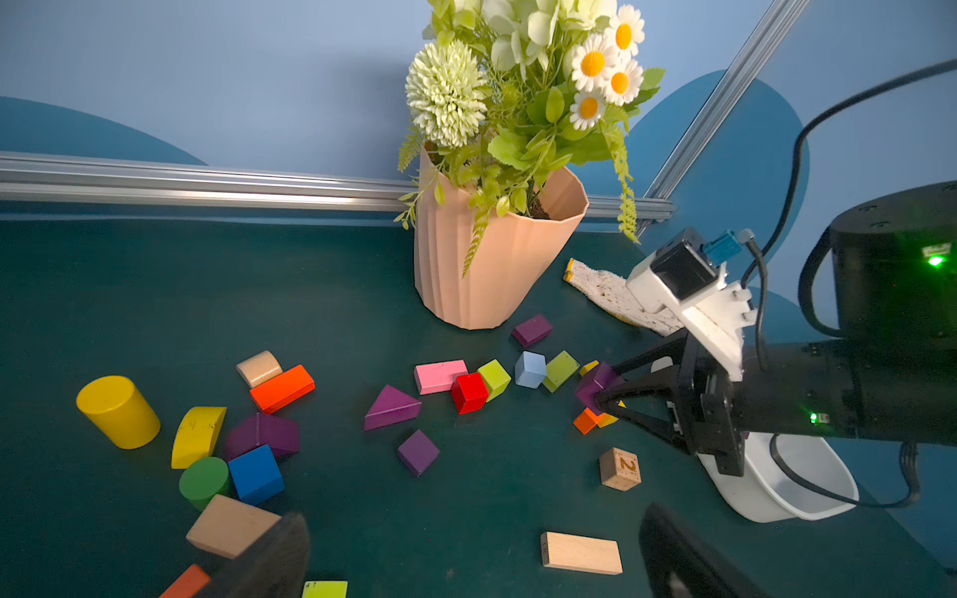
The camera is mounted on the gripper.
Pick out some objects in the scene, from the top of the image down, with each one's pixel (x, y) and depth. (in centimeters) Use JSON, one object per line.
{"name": "pink flower pot", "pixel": [514, 250], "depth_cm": 34.2}
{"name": "blue block", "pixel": [530, 370], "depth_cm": 40.1}
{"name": "wooden rectangular block", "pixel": [255, 370], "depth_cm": 31.7}
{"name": "pink block", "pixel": [430, 378], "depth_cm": 36.9}
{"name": "red cube", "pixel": [470, 392], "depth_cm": 35.5}
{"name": "orange block", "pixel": [273, 394], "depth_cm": 31.1}
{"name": "yellow cylinder block", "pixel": [113, 403], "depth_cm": 23.4}
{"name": "yellow arch block", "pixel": [196, 438], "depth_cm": 27.2}
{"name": "blue block", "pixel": [255, 474], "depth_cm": 25.6}
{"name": "wooden rectangular block", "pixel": [227, 526], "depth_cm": 23.3}
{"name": "wooden rectangular block", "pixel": [562, 551], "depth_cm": 30.3}

